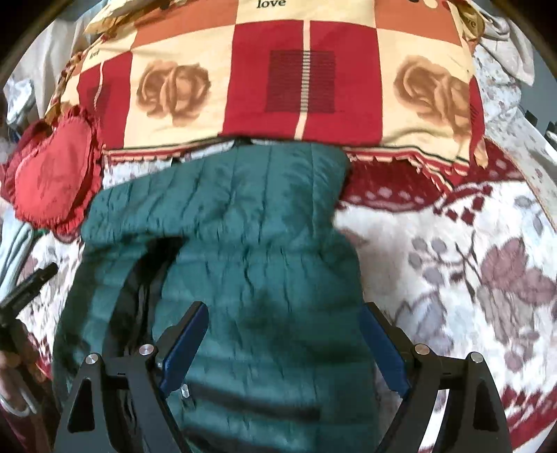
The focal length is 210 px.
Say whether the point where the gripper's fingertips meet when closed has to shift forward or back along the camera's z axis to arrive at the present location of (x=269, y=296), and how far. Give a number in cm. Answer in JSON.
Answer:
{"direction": "forward", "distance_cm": 5.4}

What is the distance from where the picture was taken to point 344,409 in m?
0.12

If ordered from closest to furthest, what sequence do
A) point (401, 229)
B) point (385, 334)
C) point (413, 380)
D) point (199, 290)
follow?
point (413, 380)
point (385, 334)
point (199, 290)
point (401, 229)

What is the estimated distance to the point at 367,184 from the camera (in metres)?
0.32

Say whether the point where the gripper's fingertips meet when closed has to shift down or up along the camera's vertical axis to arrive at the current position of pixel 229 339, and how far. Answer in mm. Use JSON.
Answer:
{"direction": "down", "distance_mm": 40}

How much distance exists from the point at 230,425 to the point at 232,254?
0.17 m

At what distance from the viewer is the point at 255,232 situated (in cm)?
20.6

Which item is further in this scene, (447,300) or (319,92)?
(319,92)

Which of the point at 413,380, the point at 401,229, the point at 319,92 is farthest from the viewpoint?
the point at 319,92

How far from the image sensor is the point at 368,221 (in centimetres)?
26.1

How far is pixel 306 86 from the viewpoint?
29.4 cm

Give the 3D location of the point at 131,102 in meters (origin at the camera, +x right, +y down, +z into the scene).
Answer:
(-0.350, -0.340, 0.324)

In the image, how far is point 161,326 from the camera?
0.18 meters

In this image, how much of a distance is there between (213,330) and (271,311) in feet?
0.17

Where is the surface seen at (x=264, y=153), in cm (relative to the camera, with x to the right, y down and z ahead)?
(-2.1, -12.4, 26.7)

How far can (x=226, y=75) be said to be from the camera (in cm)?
29.6

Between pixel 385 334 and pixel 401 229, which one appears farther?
pixel 401 229

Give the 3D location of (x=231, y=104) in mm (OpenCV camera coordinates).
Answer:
(-89, -258, 320)

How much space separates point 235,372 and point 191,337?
8.2cm

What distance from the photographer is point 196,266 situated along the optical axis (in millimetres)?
216

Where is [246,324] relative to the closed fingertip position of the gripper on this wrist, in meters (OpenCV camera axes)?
(-0.029, 0.028, 0.041)

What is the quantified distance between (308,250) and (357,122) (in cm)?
25.3

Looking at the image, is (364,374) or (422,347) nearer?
(422,347)

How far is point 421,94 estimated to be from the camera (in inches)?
9.63

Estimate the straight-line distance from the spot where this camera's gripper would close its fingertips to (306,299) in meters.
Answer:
0.05

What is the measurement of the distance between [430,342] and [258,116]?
40.4 centimetres

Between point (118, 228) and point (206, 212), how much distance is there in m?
0.14
